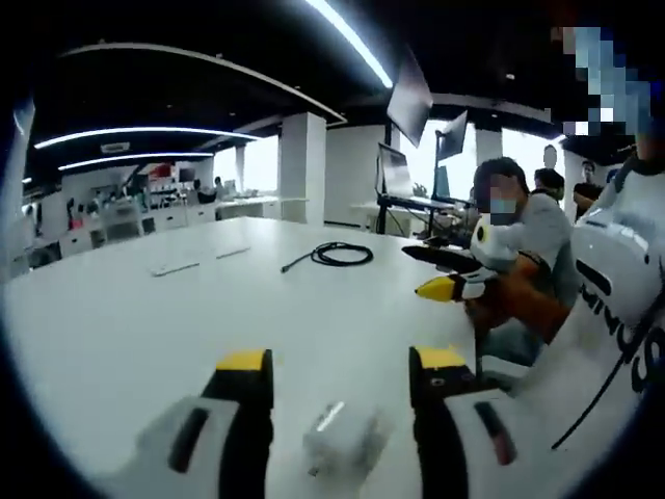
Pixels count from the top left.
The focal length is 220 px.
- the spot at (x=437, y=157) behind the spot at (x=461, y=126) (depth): 0.33 m
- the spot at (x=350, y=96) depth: 3.49 m
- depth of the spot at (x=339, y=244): 0.66 m
